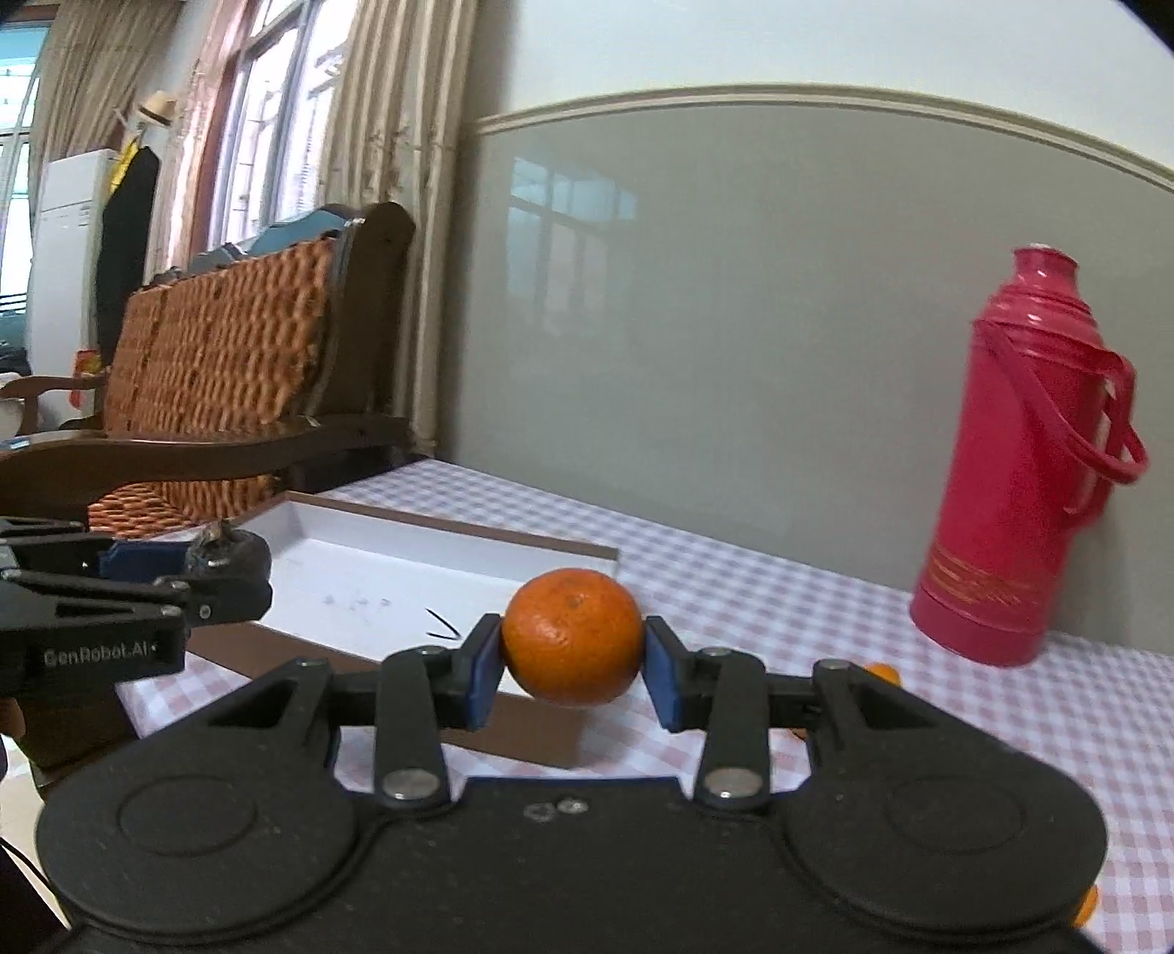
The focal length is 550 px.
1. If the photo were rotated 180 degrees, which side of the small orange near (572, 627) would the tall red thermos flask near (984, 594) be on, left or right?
Left.
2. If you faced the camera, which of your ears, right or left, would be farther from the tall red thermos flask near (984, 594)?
Right.
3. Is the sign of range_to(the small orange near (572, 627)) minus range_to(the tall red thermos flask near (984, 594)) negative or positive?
Negative.
